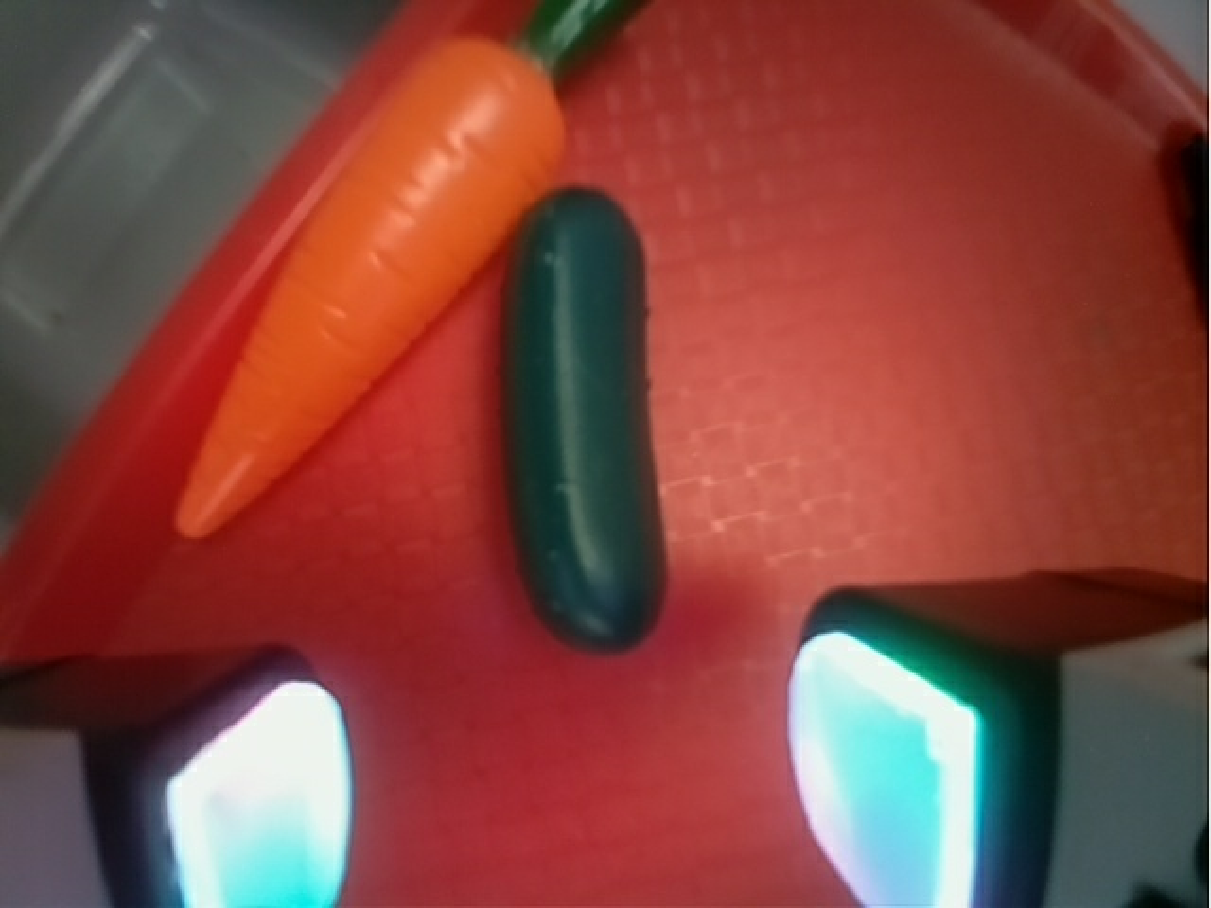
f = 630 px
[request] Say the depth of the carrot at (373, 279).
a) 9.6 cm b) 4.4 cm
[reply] a
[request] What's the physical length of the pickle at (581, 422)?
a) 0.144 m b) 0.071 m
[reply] b
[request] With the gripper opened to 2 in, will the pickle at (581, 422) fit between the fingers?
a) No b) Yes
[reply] b
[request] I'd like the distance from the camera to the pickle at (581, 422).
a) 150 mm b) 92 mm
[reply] b
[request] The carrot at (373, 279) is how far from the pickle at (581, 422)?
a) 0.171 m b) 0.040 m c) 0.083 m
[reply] b
